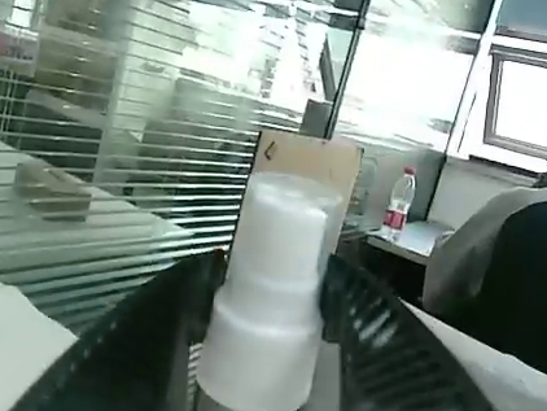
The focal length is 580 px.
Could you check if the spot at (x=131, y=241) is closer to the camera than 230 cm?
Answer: Yep
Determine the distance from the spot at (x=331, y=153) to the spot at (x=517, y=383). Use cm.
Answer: Approximately 74.6 cm.
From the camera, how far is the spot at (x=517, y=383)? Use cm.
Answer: I'd say 43.7 cm.
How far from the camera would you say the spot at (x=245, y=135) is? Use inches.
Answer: Approximately 42.6 in.
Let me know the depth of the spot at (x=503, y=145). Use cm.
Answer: About 195.4 cm.
